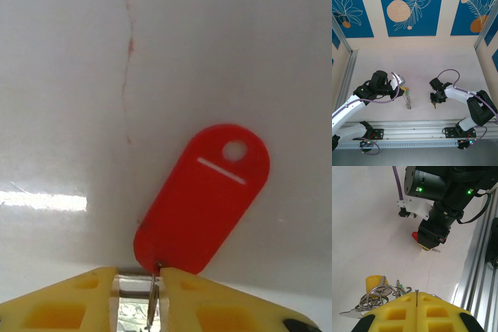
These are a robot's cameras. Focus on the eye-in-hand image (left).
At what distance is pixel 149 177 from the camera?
0.089m

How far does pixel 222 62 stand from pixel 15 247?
0.080m

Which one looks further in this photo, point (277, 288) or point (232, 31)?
point (277, 288)

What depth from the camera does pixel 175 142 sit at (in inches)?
3.34

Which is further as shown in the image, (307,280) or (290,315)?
(307,280)

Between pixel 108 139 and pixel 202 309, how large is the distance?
1.81 inches

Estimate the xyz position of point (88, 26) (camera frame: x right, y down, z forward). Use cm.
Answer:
(-1.8, -3.3, 7.6)

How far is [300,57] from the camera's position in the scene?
0.251 ft

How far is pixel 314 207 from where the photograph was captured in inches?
3.49

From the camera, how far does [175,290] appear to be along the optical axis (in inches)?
3.05

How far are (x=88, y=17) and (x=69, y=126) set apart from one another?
2.7cm

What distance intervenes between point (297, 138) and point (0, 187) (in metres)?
0.081

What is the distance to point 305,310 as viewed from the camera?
3.94 inches

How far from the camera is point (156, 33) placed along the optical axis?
7.6cm

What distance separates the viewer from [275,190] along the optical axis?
0.088m

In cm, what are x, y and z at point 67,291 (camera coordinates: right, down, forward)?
(-2.3, 2.9, 7.4)

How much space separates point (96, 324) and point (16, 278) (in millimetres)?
55

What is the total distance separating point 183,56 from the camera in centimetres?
7.8

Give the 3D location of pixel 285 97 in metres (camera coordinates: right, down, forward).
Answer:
(0.028, -0.016, 0.080)
